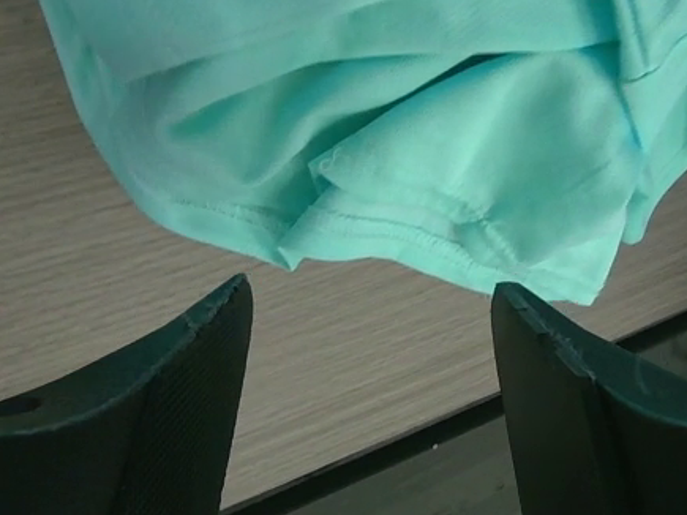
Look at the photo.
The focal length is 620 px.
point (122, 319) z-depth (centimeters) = 21.4
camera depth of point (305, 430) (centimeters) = 27.8
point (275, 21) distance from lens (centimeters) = 14.4
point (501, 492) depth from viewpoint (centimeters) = 37.1
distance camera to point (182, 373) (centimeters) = 9.8
